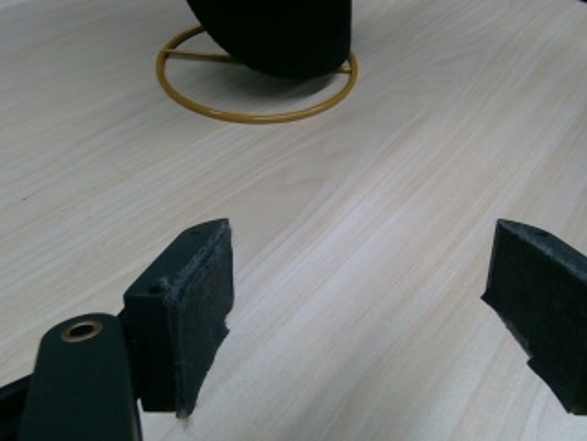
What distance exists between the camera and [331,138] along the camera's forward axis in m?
0.27

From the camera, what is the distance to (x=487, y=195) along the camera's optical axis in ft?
0.78

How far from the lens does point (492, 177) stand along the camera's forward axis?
24.9 centimetres

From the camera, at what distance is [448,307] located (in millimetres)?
189

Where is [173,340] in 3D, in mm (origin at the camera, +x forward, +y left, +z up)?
(68, 20, -20)

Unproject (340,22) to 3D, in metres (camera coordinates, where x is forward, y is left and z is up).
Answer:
(0.279, -0.034, 0.140)

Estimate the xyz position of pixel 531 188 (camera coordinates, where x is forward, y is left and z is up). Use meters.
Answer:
(0.242, -0.152, 0.021)

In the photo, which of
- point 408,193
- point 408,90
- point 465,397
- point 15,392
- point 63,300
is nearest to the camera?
point 15,392

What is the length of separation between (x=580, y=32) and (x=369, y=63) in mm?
249

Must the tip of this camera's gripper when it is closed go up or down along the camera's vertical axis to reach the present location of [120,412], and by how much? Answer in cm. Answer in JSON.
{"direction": "down", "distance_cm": 1.7}

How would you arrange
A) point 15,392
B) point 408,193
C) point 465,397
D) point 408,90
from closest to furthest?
point 15,392 < point 465,397 < point 408,193 < point 408,90

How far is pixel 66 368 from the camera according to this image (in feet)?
0.19

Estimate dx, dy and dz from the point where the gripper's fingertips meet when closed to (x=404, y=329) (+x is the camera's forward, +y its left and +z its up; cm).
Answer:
(7.1, -3.2, -4.5)

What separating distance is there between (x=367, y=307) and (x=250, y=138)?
141 millimetres

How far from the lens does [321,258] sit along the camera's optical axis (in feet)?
0.68

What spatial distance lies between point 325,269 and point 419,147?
12.0 centimetres

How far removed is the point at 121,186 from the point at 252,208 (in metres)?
0.08

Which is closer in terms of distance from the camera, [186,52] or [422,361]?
[422,361]

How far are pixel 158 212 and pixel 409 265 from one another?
14.1 cm

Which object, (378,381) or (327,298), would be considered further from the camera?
(327,298)

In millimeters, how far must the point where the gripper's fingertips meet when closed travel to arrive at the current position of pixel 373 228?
112

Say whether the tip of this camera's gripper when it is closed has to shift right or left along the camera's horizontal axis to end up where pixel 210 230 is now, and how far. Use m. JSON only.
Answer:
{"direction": "left", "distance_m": 0.038}

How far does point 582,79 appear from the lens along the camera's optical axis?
0.33 metres

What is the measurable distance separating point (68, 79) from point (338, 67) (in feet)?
0.67

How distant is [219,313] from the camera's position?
88 mm

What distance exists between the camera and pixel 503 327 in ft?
0.60
